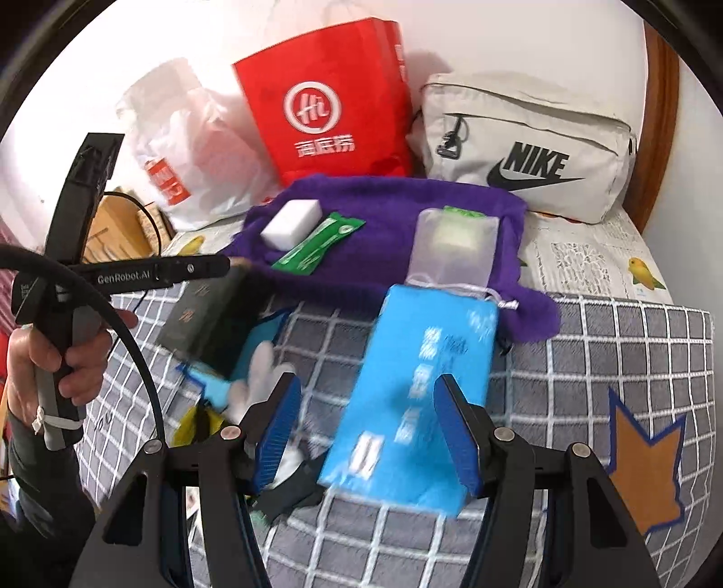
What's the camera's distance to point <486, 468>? 0.065 metres
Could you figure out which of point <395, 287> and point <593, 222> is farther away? point <593, 222>
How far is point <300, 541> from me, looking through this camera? 0.158 metres
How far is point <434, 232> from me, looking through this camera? 0.288 metres
